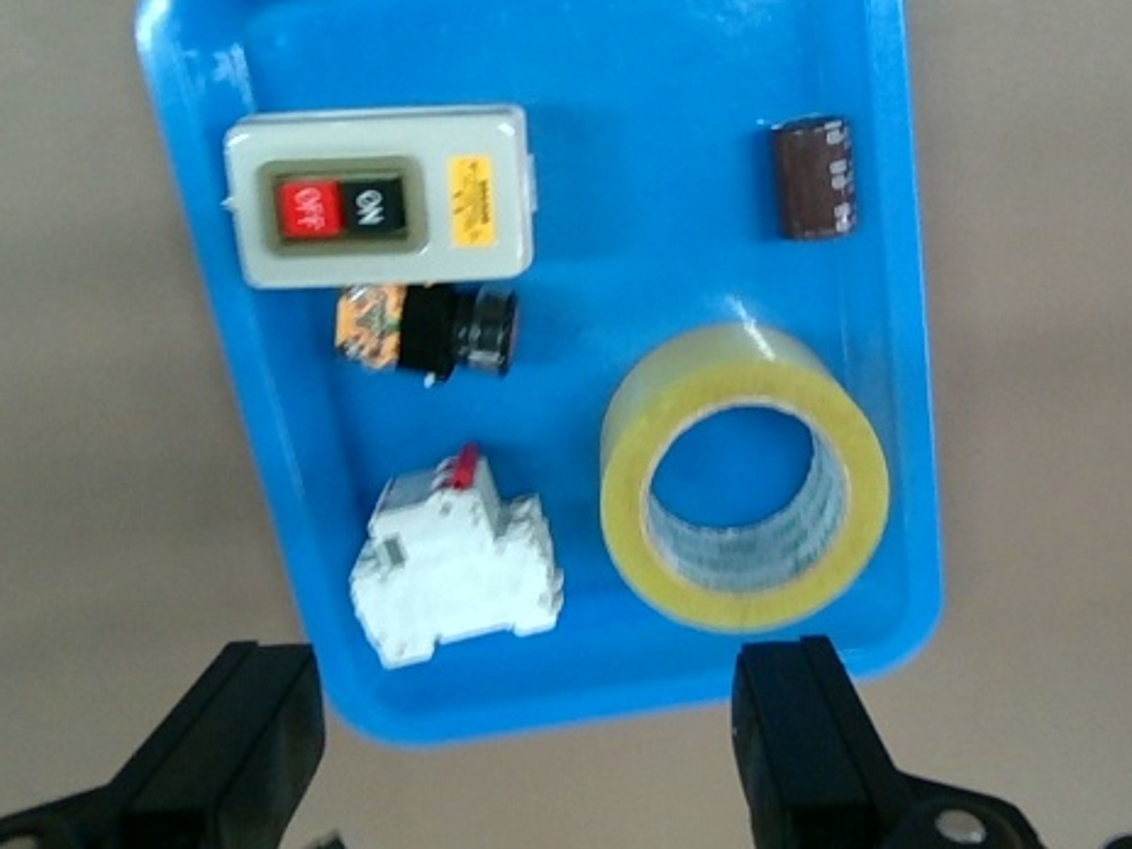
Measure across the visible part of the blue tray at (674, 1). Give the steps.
Real size ≈ 26.0 cm
Edge pixels: (229, 348), (917, 237)
Apparent size = √((917 - 229)² + (348 - 237)²) = 697 px
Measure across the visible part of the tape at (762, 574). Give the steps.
Real size ≈ 10.7 cm
Edge pixels: (603, 478), (886, 478)
Apparent size = 886 - 603 = 283 px
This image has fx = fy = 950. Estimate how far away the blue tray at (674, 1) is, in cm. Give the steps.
Distance = focal length · real size / apparent size = 950 · 26.0 / 697 = 35.4 cm
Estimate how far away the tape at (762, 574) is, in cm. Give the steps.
Distance = focal length · real size / apparent size = 950 · 10.7 / 283 = 35.9 cm
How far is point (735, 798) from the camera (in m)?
0.457
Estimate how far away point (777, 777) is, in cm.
11.2
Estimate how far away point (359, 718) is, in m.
0.399
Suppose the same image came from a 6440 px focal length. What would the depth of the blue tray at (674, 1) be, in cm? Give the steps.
Distance = focal length · real size / apparent size = 6440 · 26.0 / 697 = 240.2 cm
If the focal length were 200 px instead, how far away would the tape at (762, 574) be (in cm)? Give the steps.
Distance = focal length · real size / apparent size = 200 · 10.7 / 283 = 7.6 cm
